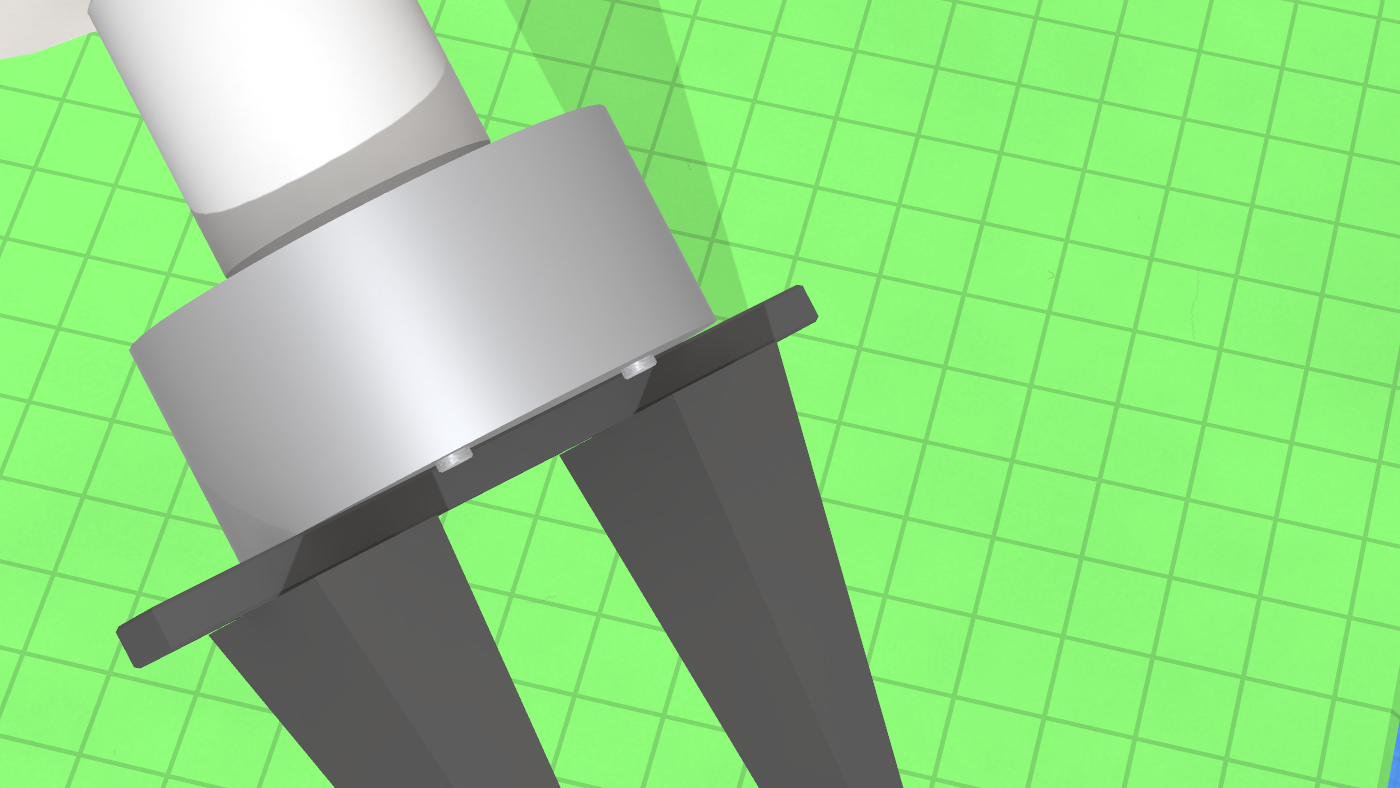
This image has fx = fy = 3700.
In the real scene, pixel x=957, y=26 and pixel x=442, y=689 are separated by thirty-three centimetres, point to point.
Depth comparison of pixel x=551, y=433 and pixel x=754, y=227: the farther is pixel x=754, y=227.
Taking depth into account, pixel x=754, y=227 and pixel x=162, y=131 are twenty-six centimetres apart.
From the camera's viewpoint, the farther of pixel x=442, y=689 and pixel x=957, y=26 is pixel x=957, y=26.
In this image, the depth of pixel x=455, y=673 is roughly forty-seven centimetres.
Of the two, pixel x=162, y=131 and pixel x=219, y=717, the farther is pixel x=219, y=717.
